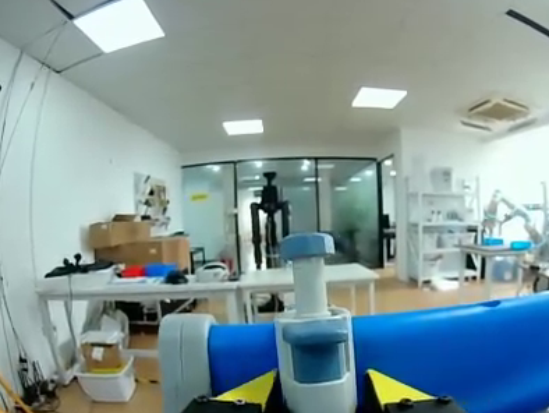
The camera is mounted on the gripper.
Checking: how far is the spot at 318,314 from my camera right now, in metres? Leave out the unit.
0.088
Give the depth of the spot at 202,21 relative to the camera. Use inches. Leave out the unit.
76.4
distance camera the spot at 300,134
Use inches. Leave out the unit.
203.9
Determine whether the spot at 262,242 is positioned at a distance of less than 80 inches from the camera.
No
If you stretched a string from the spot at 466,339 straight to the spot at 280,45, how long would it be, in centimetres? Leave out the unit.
273.1
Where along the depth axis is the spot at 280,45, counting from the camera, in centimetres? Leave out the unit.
237.5
